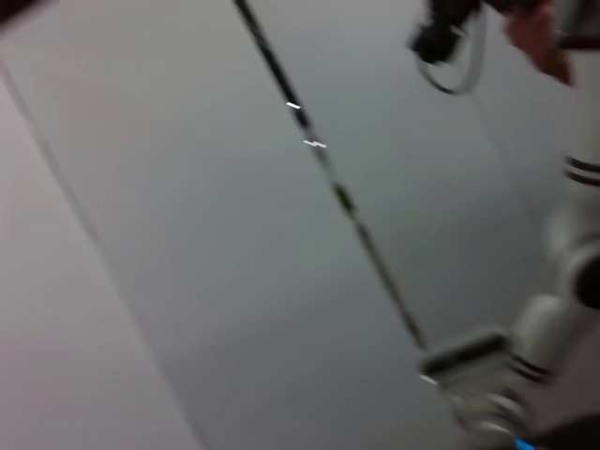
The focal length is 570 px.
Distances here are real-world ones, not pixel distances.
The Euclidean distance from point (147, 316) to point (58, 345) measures 15.1 cm.
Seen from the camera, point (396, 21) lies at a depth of 95.3 cm.
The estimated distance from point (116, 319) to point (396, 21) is 67.2 cm.
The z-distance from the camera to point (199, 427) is 97.6 cm.
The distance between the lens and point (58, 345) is 86.3 cm.
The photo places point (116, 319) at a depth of 93.5 cm.
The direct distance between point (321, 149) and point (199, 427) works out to 51.4 cm.
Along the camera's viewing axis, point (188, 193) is 96.6 cm out.
